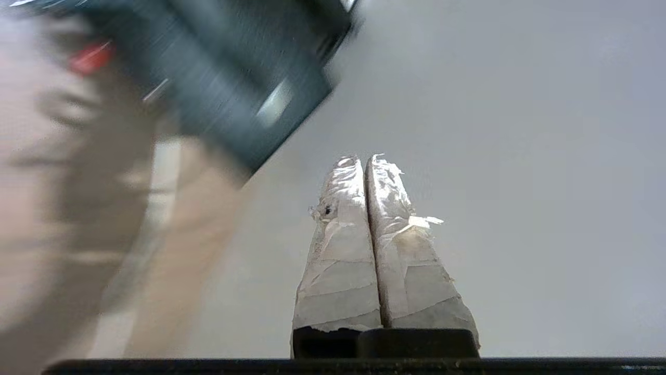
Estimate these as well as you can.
please estimate depth for the spot at pixel (x=181, y=230)
Answer: Roughly 51.1 cm from the viewpoint.
the spot at pixel (x=211, y=175) or the spot at pixel (x=59, y=177) nearer to camera
Answer: Should be the spot at pixel (x=59, y=177).
Please report the distance between the lens and the spot at pixel (x=101, y=290).
Answer: Somewhere near 46.0 cm.
Does the spot at pixel (x=250, y=236) sit beyond the 20 cm mark from the camera? (Y/N)
Answer: Y
Compute the depth of the spot at pixel (x=88, y=197) in camera coordinates.
Answer: Maybe 40.6 cm.
How far into the scene is the spot at pixel (x=145, y=199), counting from the camera?
Answer: I'd say 45.4 cm.
Distance of the spot at pixel (x=101, y=290) relative to the spot at pixel (x=88, y=197)?
Answer: Best guess: 14.4 cm.
